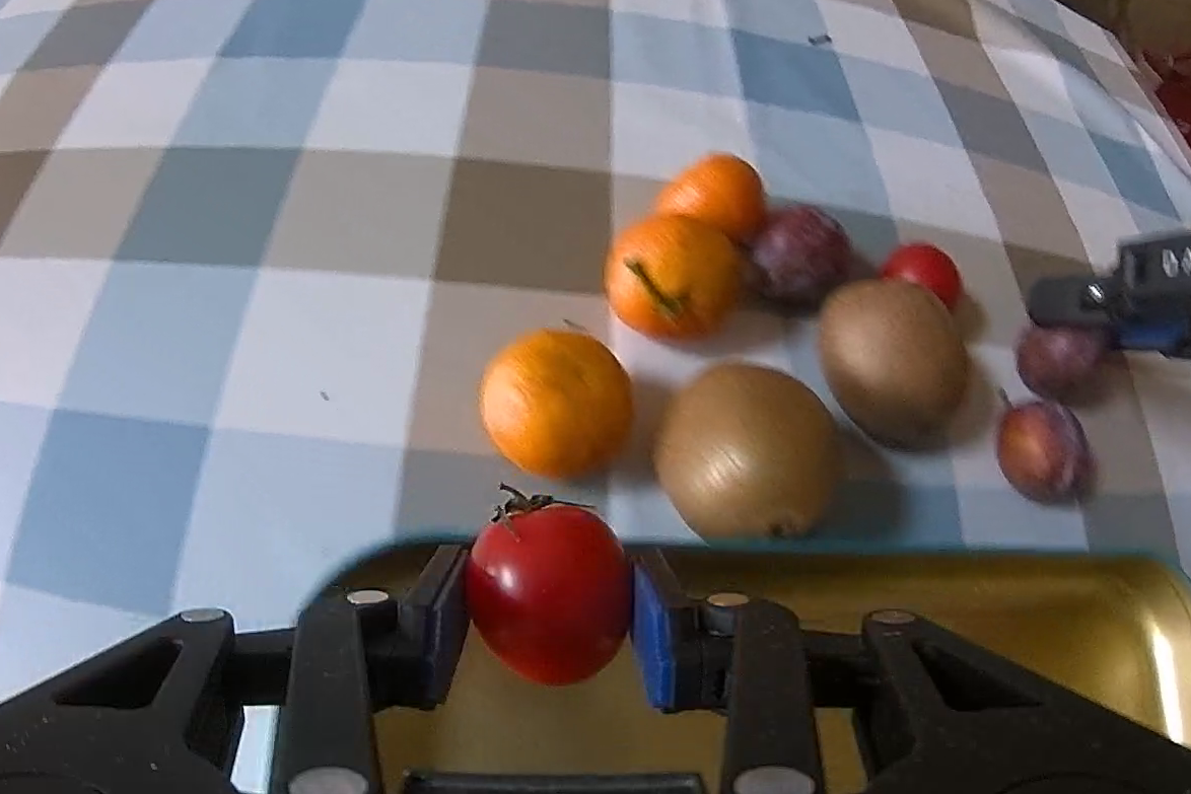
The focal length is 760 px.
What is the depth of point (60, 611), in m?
0.188
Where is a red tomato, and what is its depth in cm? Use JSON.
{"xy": [546, 576], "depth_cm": 13.4}
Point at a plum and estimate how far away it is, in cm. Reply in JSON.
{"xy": [1042, 443], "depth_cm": 22.5}
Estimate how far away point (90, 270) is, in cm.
24.9
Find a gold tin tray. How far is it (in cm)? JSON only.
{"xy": [1109, 626], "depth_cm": 21.8}
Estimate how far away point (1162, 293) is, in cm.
17.4
